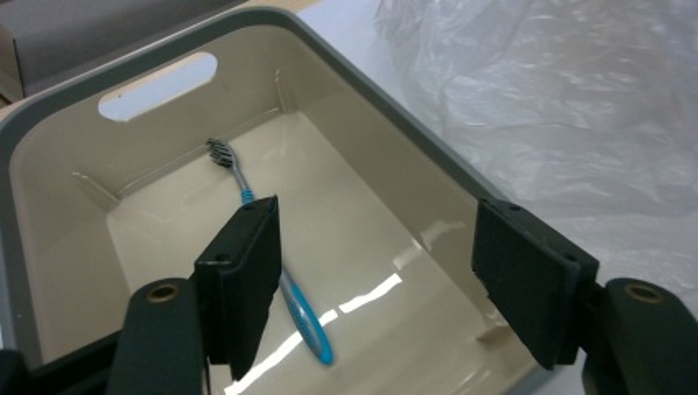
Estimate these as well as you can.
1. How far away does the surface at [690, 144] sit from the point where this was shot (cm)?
I'd estimate 26.0cm.
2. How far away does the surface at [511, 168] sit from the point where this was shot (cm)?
I'd estimate 26.0cm.
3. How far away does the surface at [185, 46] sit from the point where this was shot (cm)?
I'd estimate 23.4cm.
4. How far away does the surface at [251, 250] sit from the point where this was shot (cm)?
I'd estimate 7.6cm.
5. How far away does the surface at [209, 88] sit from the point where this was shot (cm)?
I'd estimate 26.2cm.
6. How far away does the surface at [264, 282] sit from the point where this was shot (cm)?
I'd estimate 8.4cm.
